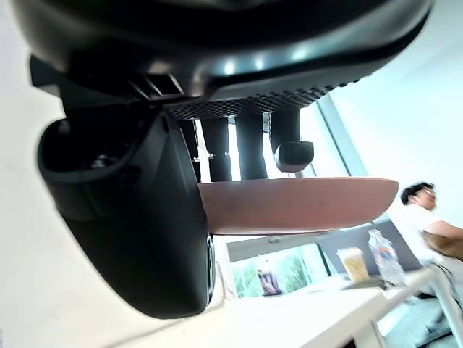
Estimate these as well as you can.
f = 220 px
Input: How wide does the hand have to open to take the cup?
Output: About 74 mm
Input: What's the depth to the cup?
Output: About 783 mm
